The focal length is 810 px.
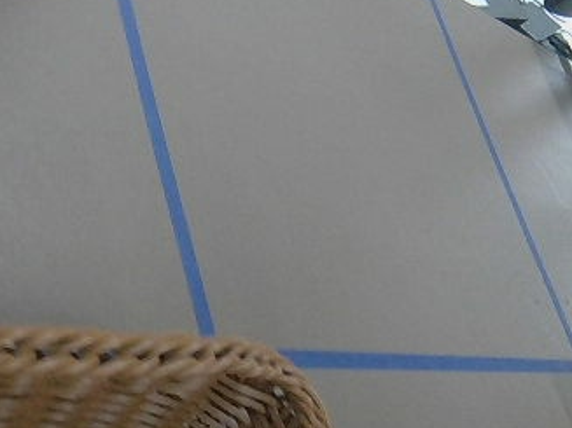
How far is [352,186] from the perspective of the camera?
1.767 feet

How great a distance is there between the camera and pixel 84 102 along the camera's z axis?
393 millimetres

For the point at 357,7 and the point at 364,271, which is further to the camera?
the point at 357,7

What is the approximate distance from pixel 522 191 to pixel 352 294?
1.041 ft

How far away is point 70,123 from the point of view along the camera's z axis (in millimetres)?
379

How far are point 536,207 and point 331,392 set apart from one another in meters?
0.39

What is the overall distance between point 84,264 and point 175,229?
2.46 inches

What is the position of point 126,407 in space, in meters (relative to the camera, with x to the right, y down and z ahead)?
(-0.052, 0.063, 0.259)

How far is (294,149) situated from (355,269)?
0.275ft

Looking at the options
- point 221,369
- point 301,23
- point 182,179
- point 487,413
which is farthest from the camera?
point 301,23

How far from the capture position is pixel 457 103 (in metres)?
0.73

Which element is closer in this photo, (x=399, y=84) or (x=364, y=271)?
(x=364, y=271)

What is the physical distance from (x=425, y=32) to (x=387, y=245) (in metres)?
0.30

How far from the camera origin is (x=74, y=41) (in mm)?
409

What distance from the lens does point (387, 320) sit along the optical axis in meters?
0.49

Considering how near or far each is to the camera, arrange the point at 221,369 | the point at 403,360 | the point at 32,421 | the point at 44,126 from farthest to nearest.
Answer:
the point at 403,360 > the point at 44,126 > the point at 221,369 > the point at 32,421

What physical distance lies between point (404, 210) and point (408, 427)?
16.9cm

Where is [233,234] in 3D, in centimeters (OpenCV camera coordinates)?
(-2.8, 1.1, 42.6)

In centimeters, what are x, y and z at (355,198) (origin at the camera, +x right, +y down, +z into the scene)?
(4.5, -1.0, 53.3)

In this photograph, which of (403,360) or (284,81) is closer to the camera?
(403,360)

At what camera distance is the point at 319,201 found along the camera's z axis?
501mm

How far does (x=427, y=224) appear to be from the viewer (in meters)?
0.59

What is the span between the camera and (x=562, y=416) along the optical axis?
0.59 meters
